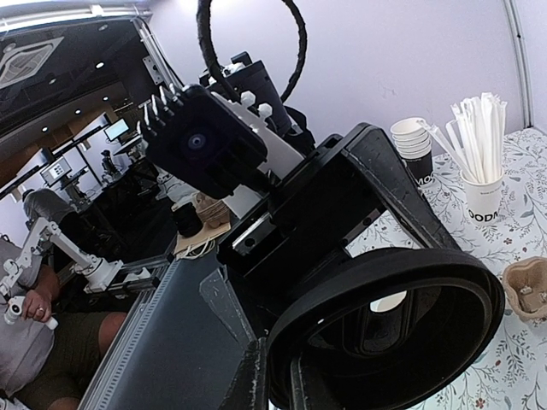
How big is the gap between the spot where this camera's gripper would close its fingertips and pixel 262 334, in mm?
28

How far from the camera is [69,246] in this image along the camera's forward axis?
86.5cm

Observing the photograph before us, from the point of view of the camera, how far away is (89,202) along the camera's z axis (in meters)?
2.929

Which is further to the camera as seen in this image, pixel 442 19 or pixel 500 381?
pixel 442 19

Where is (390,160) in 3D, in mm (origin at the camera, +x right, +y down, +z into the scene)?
(51, -19, 122)

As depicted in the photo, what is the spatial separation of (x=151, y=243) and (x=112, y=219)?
0.992 meters

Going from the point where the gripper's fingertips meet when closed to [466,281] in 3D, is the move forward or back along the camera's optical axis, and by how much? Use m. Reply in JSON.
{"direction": "back", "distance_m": 0.022}

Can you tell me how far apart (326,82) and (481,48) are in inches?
18.86

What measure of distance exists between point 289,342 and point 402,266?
0.037 metres

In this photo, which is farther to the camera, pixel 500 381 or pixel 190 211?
pixel 190 211

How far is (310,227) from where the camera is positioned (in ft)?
0.510

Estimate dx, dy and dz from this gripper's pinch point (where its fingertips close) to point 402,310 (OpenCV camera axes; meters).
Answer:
(0.045, -0.013, 0.002)

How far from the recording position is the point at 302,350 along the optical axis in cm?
8.0

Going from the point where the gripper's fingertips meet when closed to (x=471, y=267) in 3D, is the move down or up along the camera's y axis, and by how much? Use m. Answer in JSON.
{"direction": "up", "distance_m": 0.034}

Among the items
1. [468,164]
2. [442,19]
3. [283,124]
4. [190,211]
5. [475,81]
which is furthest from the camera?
[190,211]

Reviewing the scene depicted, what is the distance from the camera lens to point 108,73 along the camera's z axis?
4229 mm

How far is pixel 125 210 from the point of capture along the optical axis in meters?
3.528

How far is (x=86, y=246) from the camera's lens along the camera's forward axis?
2.728 m

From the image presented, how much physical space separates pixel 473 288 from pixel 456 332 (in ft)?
0.117

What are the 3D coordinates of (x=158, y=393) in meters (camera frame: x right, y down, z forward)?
(-0.235, 0.385, 0.471)

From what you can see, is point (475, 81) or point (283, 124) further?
point (475, 81)

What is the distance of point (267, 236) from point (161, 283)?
780 millimetres

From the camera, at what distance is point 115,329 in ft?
2.436

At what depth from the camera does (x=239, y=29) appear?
0.707m

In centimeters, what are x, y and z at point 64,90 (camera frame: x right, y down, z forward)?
(-354.5, -190.5, 377.4)

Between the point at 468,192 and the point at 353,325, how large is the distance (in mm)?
496

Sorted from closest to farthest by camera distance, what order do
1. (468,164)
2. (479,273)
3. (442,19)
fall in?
1. (479,273)
2. (468,164)
3. (442,19)
